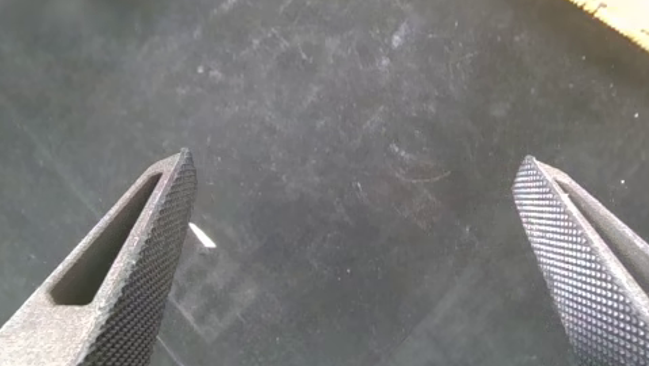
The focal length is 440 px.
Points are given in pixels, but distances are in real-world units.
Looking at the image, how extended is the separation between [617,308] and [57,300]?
10.7 centimetres

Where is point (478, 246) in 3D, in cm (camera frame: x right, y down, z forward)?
(9.1, 3.7, 25.8)

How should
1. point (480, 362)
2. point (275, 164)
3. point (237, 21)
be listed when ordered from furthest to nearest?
1. point (237, 21)
2. point (275, 164)
3. point (480, 362)

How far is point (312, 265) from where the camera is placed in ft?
0.888

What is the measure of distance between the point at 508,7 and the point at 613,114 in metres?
0.092

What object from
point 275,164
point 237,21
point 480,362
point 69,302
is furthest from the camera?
point 237,21

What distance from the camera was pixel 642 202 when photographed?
0.249 m

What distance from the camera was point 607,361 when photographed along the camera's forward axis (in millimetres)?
86

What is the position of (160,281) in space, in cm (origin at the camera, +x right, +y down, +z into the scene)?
(-3.8, 2.3, 10.2)

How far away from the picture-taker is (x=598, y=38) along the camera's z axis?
27.1 cm

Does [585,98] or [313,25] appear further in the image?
[313,25]

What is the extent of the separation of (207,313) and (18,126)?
20.2 centimetres

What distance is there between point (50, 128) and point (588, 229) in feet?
1.121

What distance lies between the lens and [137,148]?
0.303m

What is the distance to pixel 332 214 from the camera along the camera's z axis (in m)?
0.275

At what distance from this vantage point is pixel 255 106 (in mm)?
296

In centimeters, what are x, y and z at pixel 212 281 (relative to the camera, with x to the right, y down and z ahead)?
(-7.2, 6.2, 27.8)

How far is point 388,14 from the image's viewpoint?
11.61 inches

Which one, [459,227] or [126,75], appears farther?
[126,75]

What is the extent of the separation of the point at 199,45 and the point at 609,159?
273 millimetres

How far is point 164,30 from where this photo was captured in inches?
12.52

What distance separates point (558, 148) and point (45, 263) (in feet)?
1.118

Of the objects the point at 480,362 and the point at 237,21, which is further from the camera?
the point at 237,21
